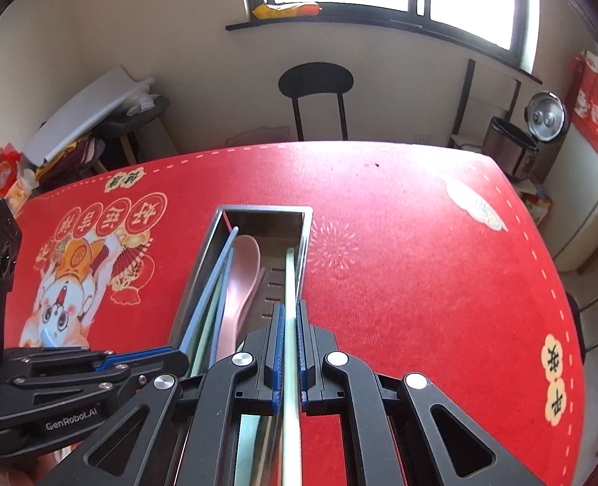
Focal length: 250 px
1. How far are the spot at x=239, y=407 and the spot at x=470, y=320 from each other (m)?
~0.232 meters
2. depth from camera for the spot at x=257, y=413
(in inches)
2.6 inches.
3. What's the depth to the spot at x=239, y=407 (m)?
0.064 meters.
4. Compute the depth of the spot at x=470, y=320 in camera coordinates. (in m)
Somewhere near 0.196 meters.
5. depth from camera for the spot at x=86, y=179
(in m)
I'd say 0.407 meters.
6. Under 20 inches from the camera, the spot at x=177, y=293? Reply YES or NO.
YES
